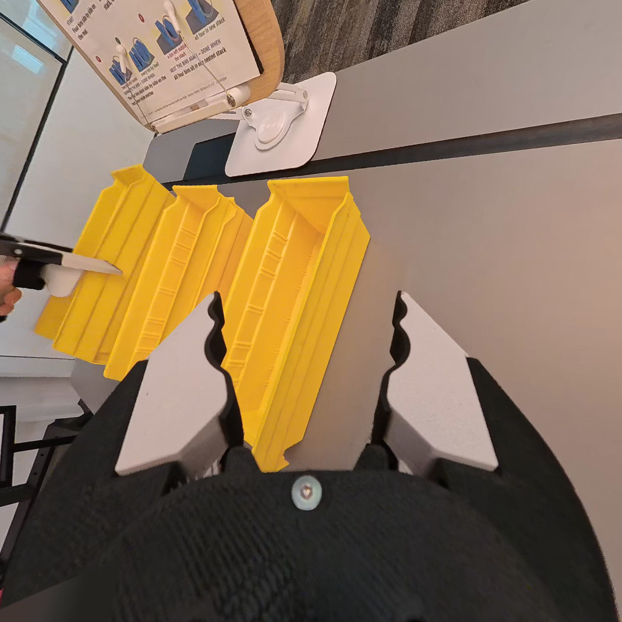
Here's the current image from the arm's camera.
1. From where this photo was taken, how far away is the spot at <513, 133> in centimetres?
26.4cm.
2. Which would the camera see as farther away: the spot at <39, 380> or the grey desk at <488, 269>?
The spot at <39, 380>.
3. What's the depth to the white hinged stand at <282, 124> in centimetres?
44.9cm.
